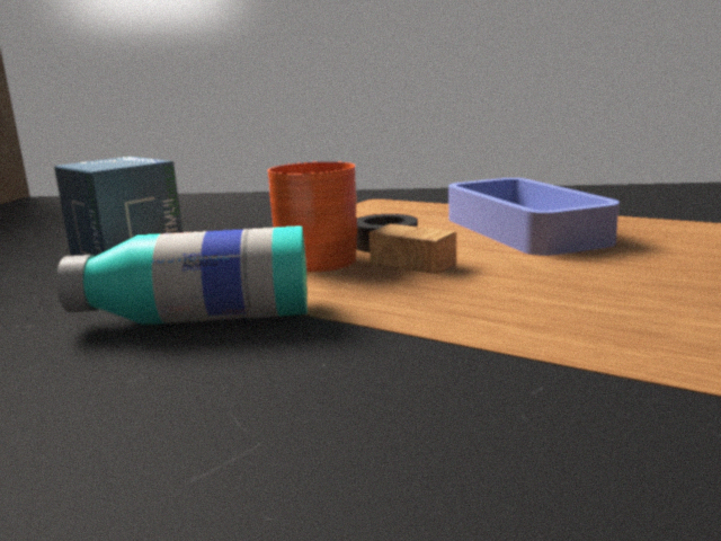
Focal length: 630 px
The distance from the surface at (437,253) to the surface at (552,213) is 89 millimeters.
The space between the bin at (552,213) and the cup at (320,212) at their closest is 108 millimeters.
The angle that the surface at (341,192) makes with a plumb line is 0°.
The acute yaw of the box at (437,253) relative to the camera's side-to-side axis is 35°.
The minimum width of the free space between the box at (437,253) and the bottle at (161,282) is 74 millimeters.
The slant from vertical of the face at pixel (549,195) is 0°.
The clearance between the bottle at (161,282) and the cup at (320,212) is 49 millimeters.
